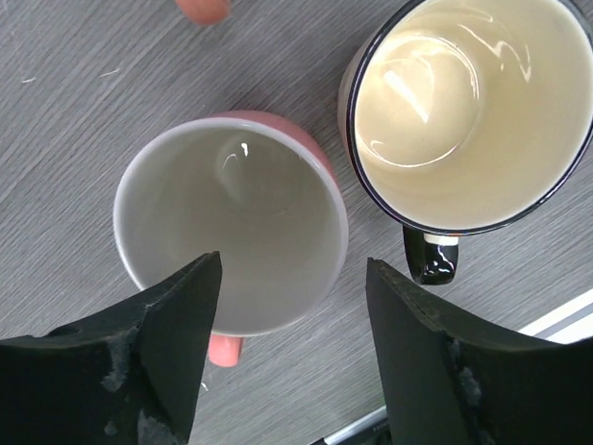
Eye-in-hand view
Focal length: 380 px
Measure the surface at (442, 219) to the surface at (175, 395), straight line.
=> 11.0 cm.
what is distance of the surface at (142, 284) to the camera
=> 13.2 cm.
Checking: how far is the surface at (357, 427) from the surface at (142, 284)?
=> 23.6 cm.
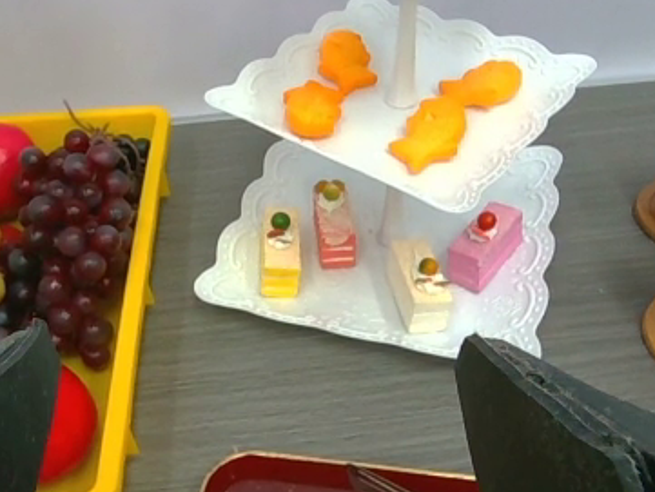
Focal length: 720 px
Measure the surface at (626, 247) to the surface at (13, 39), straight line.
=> 56.8 cm.
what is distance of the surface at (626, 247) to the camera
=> 57.4 cm.
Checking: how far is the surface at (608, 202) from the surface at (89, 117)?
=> 44.7 cm.
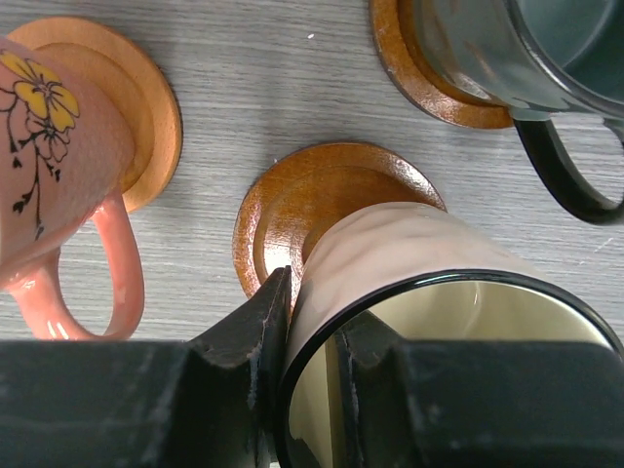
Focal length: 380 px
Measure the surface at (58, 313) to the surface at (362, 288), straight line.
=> 9.2 cm.
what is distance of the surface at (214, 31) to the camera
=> 16.7 cm.
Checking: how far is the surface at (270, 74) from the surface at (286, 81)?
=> 0.8 cm.
